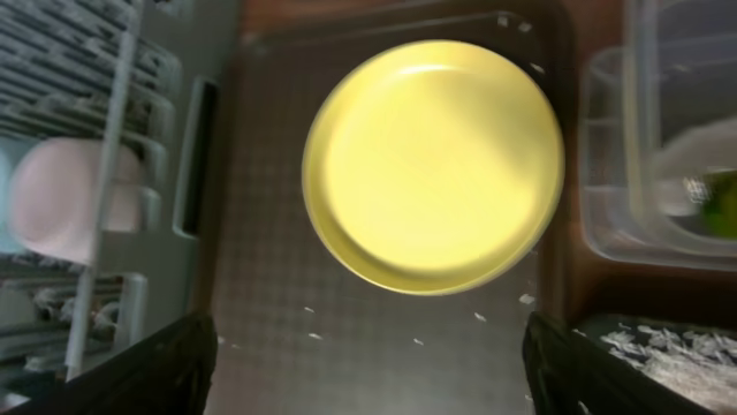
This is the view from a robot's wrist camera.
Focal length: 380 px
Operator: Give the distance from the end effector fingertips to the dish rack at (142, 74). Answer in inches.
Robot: Estimated at 12 inches.
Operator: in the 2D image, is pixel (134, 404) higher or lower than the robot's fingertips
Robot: In the 2D image, pixel (134, 404) appears lower than the robot's fingertips.
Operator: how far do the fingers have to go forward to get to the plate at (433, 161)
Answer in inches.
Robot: 8 inches along the approach axis.
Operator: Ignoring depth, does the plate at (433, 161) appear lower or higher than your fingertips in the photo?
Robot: The plate at (433, 161) is higher in the photo.
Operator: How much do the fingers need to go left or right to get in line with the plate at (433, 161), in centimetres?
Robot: Approximately 5 centimetres to the right.
